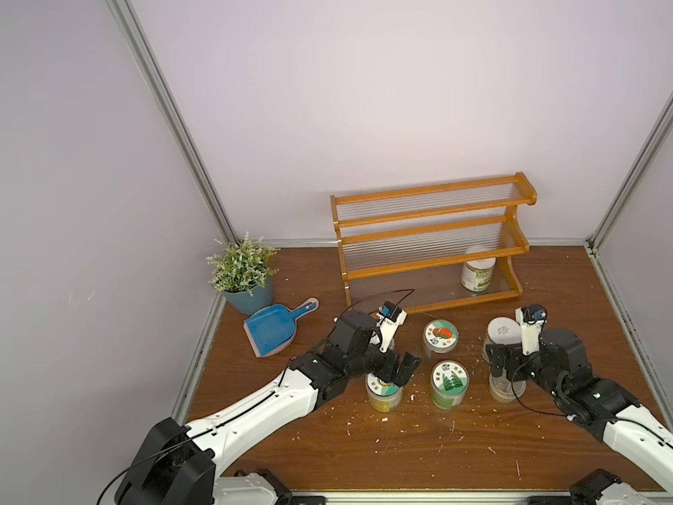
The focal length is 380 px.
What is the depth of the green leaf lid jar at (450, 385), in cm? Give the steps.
Physical size: about 11.2 cm
Edges: (450, 360), (450, 410)
Apparent size = 410 - 360 = 50 px
Depth = focal length * physical size / apparent size = 380 * 11.2 / 50 = 85.1 cm
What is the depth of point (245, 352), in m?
1.001
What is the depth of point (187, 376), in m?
1.009
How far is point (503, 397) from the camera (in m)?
0.855
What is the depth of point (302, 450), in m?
0.838
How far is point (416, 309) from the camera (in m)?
1.042
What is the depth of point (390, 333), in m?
0.739
